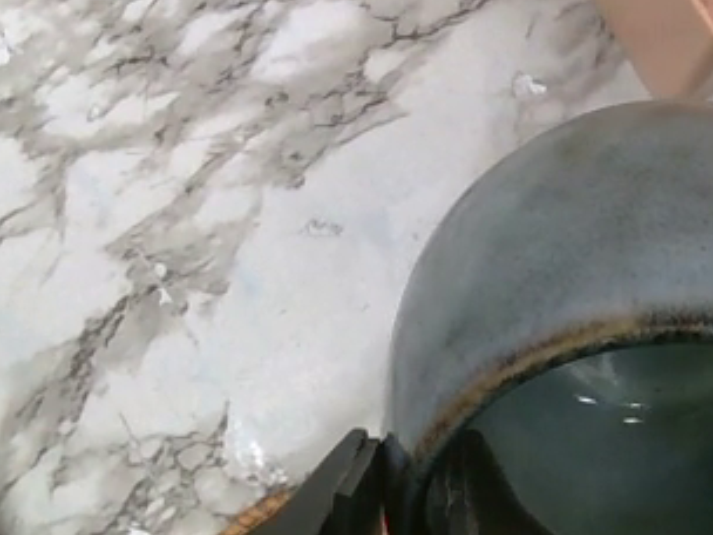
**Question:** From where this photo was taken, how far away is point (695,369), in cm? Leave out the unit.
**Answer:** 17.6

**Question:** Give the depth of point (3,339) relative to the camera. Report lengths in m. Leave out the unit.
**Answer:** 0.346

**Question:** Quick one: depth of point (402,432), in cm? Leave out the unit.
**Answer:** 12.6

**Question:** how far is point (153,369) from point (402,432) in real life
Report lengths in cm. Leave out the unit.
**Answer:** 22.2

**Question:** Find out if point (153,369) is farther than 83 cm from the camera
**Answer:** nope

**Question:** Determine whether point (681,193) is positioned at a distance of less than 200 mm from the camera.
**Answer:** yep

